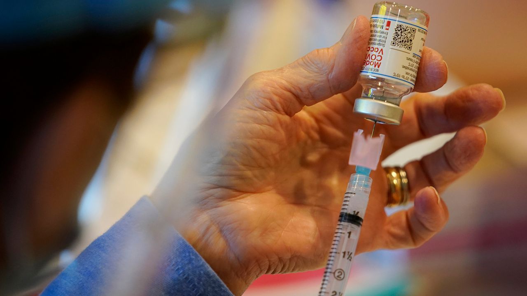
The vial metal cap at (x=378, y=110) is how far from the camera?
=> 10.3 inches, roughly.
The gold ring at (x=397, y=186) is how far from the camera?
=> 12.8 inches, roughly.
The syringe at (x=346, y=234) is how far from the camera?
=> 10.7 inches, roughly.
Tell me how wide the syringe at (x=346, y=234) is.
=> My estimate is 0.4 inches.
